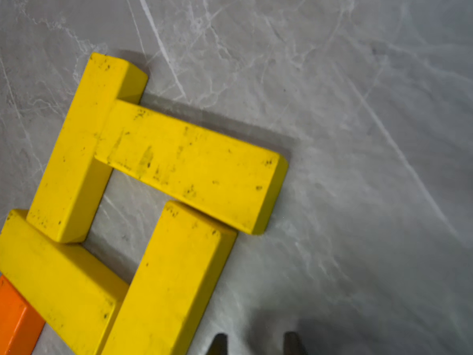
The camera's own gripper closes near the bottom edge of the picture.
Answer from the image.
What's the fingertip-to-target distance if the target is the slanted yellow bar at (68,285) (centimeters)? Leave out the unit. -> 9.3
